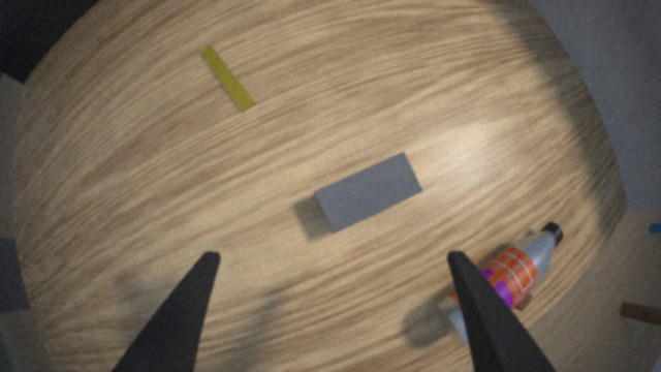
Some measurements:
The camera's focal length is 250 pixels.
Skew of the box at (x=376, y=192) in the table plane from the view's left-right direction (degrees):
24°
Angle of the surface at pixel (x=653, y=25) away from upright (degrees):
0°
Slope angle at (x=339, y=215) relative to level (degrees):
0°
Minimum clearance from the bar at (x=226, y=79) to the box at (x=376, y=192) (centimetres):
12.4cm
